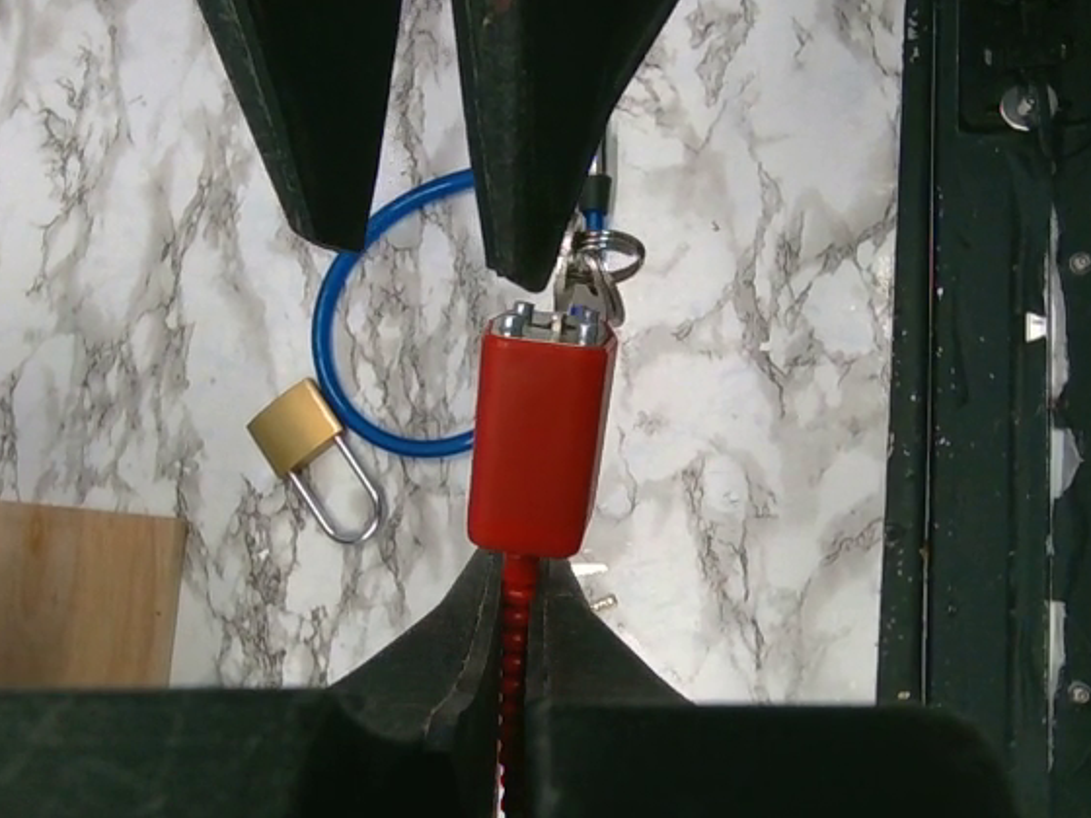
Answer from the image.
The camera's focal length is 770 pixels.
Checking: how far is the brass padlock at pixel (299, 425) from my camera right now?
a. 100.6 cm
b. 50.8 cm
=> b. 50.8 cm
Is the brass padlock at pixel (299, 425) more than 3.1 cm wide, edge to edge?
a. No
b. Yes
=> b. Yes
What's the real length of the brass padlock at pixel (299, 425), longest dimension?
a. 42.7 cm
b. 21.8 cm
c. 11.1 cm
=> c. 11.1 cm
